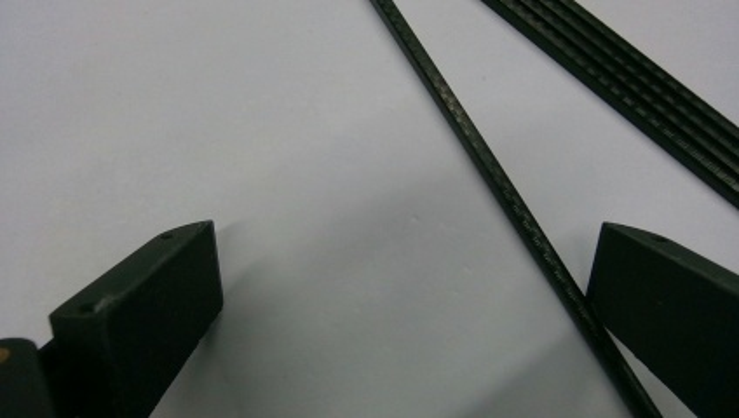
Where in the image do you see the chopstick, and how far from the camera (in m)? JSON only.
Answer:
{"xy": [487, 175], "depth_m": 0.110}

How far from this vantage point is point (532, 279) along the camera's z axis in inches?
3.91

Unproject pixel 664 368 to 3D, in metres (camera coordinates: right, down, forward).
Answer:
(0.054, 0.029, 0.068)

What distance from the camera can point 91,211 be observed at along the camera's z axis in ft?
0.355

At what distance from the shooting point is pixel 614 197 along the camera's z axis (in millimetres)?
108

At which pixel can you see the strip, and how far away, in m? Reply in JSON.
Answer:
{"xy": [644, 96], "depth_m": 0.118}

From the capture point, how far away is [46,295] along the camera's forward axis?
0.099m

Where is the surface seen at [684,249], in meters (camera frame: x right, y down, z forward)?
(0.059, 0.008, 0.070)

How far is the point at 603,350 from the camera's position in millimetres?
92

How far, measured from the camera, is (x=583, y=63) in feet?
0.408

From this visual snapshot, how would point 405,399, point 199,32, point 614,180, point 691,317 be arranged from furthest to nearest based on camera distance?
point 199,32 > point 614,180 > point 405,399 > point 691,317

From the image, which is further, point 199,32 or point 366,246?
point 199,32

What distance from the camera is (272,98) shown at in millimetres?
123

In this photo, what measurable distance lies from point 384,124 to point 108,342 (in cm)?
9.0

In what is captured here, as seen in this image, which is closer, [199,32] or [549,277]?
[549,277]

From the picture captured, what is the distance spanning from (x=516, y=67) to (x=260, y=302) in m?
0.110

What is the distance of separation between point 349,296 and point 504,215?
1.92 inches

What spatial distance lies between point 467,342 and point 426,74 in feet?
0.278

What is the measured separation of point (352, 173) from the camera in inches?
4.41
